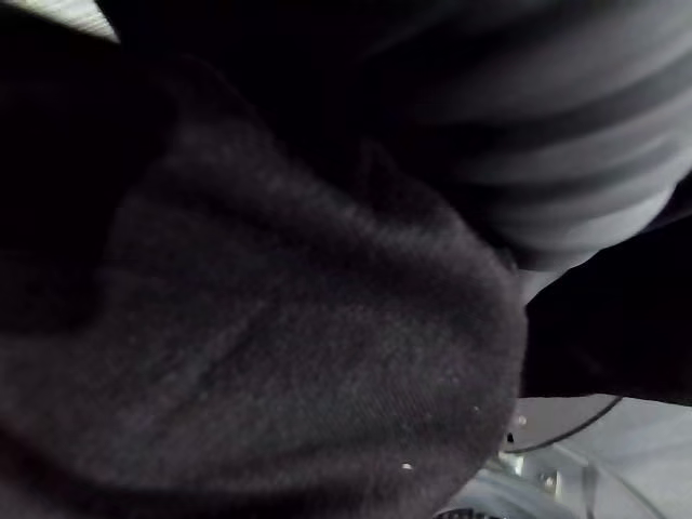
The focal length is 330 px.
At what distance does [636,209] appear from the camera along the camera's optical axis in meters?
0.07

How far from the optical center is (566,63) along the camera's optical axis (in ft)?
0.14

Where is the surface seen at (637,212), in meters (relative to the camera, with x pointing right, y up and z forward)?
(0.061, 0.012, 0.071)

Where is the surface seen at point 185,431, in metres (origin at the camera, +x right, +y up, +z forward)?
(-0.024, -0.023, 0.047)

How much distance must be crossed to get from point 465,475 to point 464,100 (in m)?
0.08

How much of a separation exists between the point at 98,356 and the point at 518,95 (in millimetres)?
68

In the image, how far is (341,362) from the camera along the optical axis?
0.06 metres

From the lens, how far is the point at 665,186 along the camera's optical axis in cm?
6.6

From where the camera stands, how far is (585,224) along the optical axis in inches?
2.73

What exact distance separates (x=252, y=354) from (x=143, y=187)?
0.03 metres

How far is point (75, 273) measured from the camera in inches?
1.85

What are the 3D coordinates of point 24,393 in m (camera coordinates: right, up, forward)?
(-0.039, -0.015, 0.039)

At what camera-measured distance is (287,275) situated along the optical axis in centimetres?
5.4

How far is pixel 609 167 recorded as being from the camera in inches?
2.22

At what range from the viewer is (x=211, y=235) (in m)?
0.05

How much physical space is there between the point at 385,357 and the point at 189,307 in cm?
3.3
